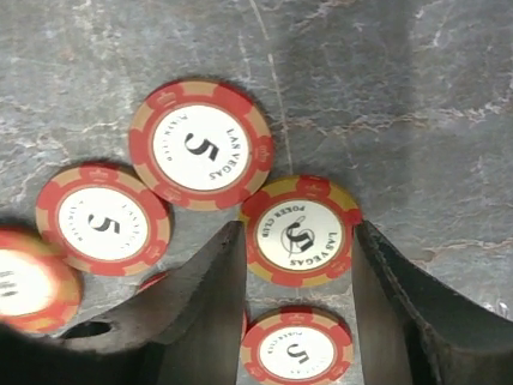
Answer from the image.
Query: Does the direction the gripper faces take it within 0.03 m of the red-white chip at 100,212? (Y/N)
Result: N
